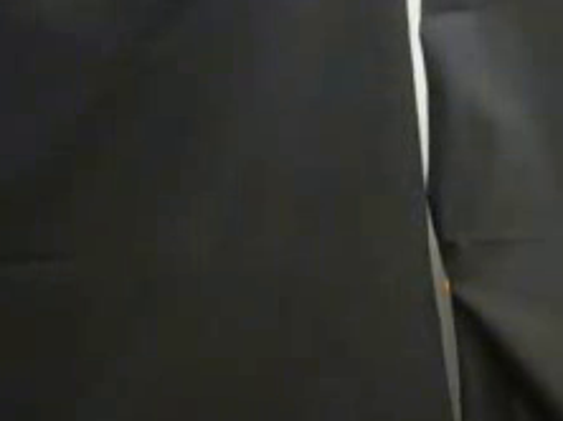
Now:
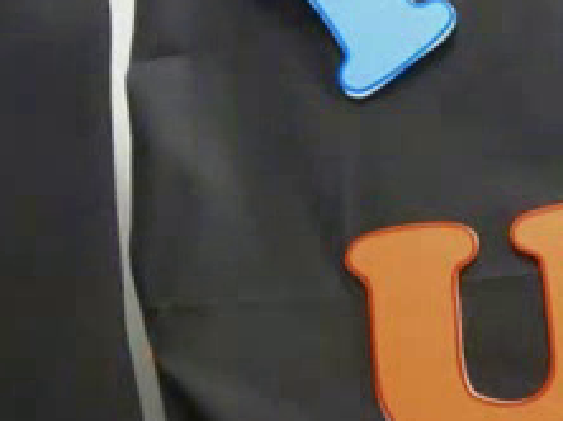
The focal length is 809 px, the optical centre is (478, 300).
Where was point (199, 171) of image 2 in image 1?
[495, 114]
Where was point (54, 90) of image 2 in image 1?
[355, 37]
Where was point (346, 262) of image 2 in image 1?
out of view
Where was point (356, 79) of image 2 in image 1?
out of view
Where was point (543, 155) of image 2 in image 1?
out of view
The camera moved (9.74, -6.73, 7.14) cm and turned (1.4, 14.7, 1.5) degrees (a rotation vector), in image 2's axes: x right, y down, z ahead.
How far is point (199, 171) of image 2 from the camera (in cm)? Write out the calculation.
Same point in image 1: (495, 114)
Lens distortion: too large to triangulate
Depth by eye ≈ 96.7 cm
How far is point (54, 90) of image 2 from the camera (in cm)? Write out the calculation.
Same point in image 1: (355, 37)
Lens distortion: too large to triangulate
Depth by eye ≈ 86.7 cm
